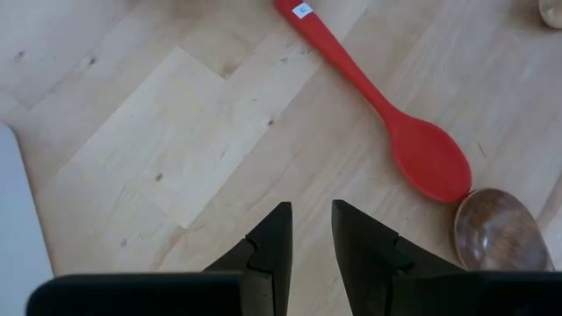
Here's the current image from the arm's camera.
In image terms, the vertical direction the red spoon at 430,158 must move to reach the wooden spoon at 500,244 is down.
As seen in the photo, from the gripper the wooden spoon at 500,244 is off to the right.
To line up with the gripper, the red spoon at 430,158 must be moved to the left in this image.
